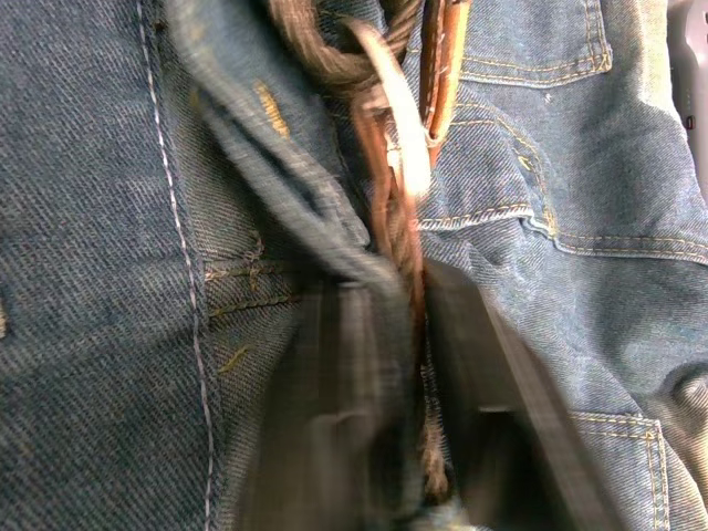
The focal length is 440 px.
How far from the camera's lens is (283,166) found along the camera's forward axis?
0.084m

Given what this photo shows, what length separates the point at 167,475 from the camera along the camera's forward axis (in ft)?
0.253

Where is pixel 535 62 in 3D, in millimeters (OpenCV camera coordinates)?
(79, -86, 186)

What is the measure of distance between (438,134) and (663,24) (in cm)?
20.1

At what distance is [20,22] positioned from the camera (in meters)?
0.079

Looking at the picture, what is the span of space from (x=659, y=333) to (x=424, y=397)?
0.150 m

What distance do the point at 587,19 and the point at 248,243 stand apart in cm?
19.4

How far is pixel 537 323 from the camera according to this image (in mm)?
145

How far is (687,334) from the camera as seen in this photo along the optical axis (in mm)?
179

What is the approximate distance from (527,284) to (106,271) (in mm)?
118

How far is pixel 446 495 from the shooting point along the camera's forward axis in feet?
0.253

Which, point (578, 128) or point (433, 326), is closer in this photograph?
point (433, 326)

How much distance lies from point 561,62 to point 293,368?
0.194 meters

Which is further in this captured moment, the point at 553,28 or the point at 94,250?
the point at 553,28

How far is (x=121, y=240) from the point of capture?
8.1 centimetres

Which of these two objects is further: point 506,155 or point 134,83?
point 506,155

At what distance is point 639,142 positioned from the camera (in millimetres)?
188

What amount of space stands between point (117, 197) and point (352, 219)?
0.045 meters

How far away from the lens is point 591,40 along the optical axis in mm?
195

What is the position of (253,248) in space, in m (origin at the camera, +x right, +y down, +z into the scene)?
(-0.021, -0.003, 0.092)

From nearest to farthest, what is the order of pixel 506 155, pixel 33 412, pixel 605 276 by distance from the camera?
pixel 33 412, pixel 506 155, pixel 605 276

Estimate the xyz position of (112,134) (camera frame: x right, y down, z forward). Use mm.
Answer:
(-47, -25, 84)

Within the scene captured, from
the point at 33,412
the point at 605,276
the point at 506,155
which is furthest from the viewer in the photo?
the point at 605,276
